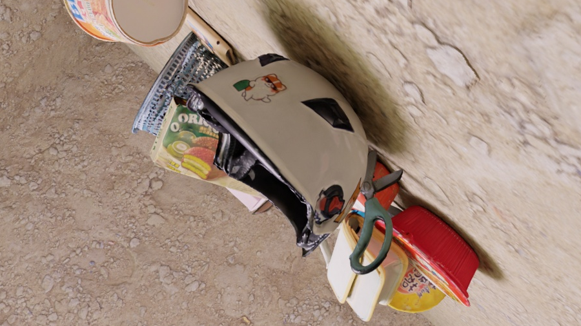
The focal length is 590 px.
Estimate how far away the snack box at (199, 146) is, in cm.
104.2
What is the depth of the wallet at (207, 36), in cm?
101.5
